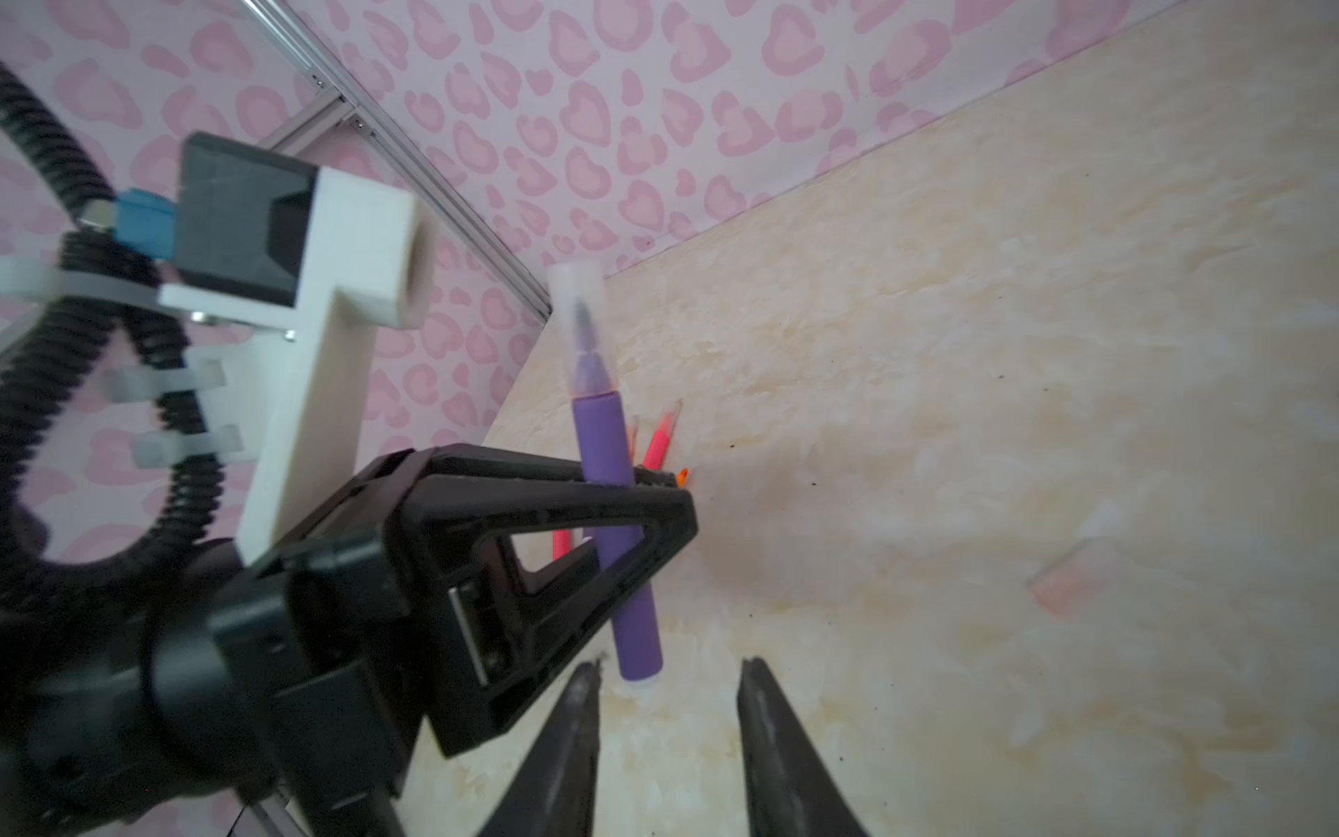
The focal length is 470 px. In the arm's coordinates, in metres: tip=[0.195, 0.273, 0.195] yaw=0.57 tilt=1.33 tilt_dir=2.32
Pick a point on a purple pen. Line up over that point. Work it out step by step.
Purple pen: at (604, 448)
Where the gripper would land: (919, 818)
Offset right in the image ~ -0.015 m
Offset up in the image ~ 0.064 m
Image right, in the arm's axes = (cos(yaw), sin(yaw)) = (cos(0.57), sin(0.57)) = (0.842, 0.540)
Image up, in the arm's axes = (-sin(yaw), cos(yaw)) = (-0.540, 0.842)
Move = offset right * image right + offset up * image up = -0.015 * (0.842, 0.540) + 0.064 * (-0.540, 0.842) = (-0.047, 0.046) m
Target = tip + move = (0.195, 0.273) + (-0.047, 0.046) = (0.148, 0.319) m
Length of the move = sqrt((-0.047)**2 + 0.046**2) = 0.066 m
Lined up before moving (within 0.02 m)? 0.066 >= 0.02, so no
